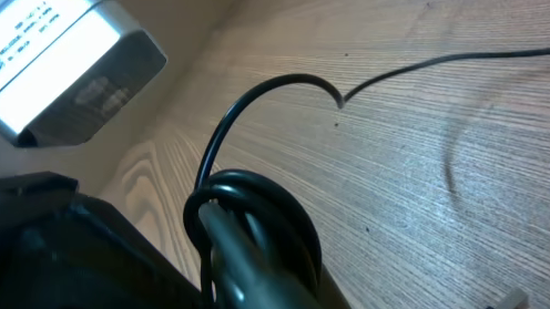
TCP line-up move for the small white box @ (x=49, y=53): Left by 6.1 centimeters / up by 5.5 centimeters
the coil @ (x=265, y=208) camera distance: 9.8 centimeters
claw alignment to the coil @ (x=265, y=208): Left by 0.8 centimeters / up by 1.5 centimeters
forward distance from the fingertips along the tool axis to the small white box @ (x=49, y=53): 1.8 centimeters
